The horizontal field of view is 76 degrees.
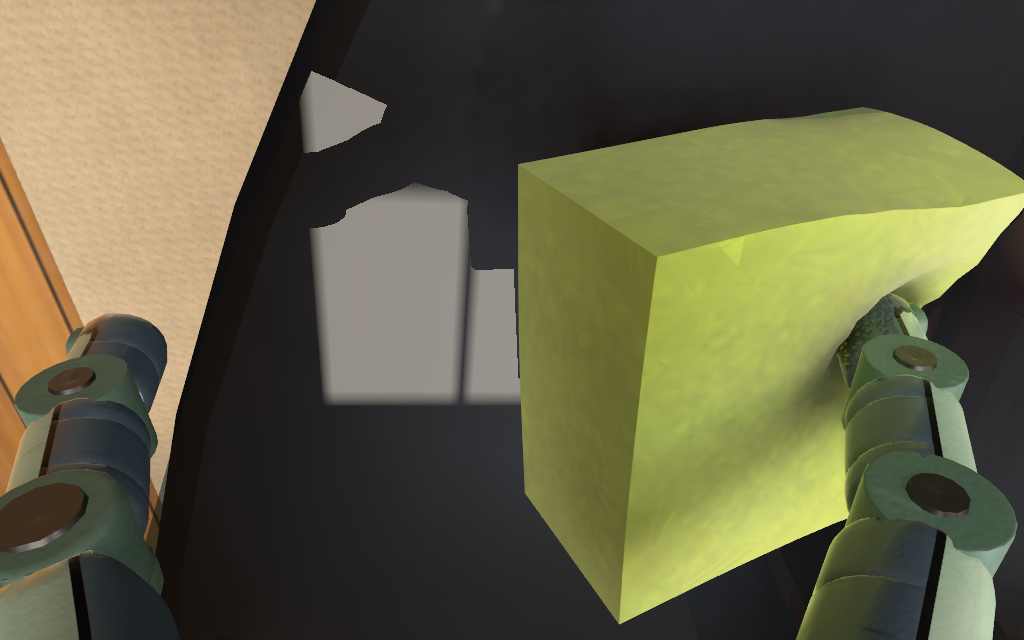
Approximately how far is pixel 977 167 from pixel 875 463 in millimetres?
41

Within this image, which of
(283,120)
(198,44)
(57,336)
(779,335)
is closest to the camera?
(779,335)

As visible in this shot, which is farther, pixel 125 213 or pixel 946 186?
pixel 125 213

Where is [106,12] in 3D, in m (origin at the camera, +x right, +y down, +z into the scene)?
(-0.461, -0.349, 0.751)

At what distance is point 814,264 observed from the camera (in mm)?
67

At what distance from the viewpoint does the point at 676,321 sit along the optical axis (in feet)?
0.203

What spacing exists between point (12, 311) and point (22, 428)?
23.4 cm

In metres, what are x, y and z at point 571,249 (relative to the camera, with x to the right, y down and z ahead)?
(0.006, -0.007, 0.070)

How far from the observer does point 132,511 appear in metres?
0.061

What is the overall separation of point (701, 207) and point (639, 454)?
26 millimetres

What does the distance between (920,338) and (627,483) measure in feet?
0.129

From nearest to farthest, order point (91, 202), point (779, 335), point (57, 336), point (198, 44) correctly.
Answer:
point (779, 335) < point (198, 44) < point (91, 202) < point (57, 336)

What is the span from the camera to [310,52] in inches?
4.53

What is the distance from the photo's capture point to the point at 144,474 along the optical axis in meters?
0.069

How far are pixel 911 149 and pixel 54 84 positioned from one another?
0.963 meters

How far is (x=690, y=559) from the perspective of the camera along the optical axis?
0.275ft

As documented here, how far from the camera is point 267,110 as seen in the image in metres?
0.812

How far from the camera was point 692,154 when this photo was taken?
78 millimetres

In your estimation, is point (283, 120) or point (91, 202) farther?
point (91, 202)

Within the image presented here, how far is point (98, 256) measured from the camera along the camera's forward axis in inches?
35.80

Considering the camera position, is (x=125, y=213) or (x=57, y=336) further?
(x=57, y=336)

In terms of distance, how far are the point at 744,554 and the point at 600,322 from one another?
0.143ft

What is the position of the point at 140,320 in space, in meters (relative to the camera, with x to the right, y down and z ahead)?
(-0.050, 0.000, 0.089)
